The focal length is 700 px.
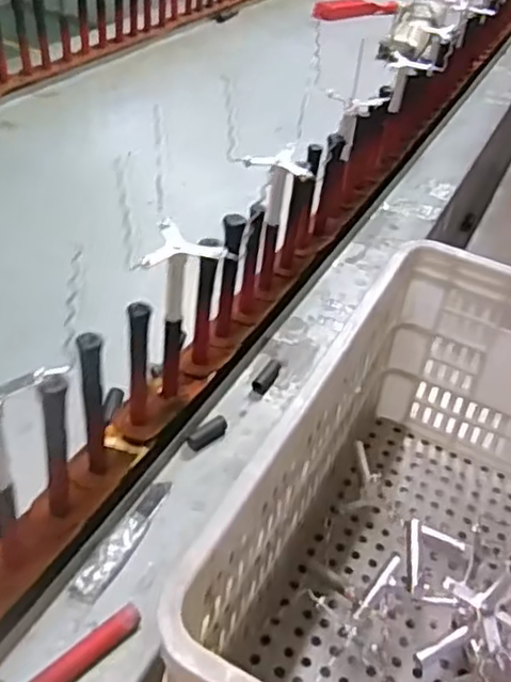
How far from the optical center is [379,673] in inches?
28.33

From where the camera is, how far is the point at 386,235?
1.038 metres

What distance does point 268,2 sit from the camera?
2.012 m

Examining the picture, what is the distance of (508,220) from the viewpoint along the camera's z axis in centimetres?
152.2

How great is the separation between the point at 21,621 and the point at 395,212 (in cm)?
78.9

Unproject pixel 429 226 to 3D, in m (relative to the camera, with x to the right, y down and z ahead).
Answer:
(0.275, -0.181, 1.087)

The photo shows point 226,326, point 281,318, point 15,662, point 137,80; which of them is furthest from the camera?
point 137,80

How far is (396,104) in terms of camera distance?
108.9 centimetres

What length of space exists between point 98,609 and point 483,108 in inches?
52.56

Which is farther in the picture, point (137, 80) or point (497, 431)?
point (137, 80)

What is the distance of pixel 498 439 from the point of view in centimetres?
92.1

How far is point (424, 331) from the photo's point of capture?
0.874 m

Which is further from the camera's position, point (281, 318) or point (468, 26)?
point (468, 26)

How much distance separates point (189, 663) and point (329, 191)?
0.657 meters

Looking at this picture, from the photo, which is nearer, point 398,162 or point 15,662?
point 15,662

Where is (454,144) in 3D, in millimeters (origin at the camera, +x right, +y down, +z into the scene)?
(393, -386, 1334)

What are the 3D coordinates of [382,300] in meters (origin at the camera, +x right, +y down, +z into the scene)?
(0.133, -0.043, 0.728)

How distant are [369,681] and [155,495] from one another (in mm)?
285

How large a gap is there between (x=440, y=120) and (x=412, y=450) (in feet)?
2.573

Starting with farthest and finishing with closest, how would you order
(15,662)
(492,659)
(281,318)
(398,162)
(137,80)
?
(137,80)
(398,162)
(281,318)
(492,659)
(15,662)

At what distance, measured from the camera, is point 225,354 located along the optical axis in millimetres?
777

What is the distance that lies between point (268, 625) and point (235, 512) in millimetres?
287

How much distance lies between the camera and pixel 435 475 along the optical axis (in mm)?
918
